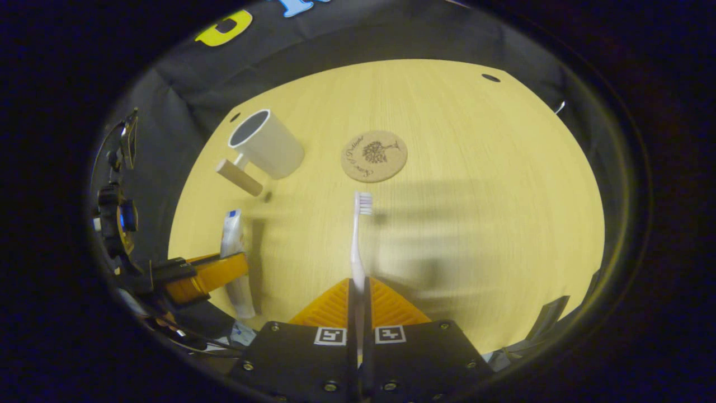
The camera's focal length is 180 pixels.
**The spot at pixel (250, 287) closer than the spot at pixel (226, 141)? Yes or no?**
Yes.

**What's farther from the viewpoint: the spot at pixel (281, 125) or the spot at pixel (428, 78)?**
Looks like the spot at pixel (428, 78).

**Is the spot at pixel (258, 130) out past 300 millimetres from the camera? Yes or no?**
No.

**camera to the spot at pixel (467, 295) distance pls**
Roughly 121 millimetres from the viewpoint.

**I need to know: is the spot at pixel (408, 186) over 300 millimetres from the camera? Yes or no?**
No.

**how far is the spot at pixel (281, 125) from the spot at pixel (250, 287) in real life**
Approximately 232 millimetres.

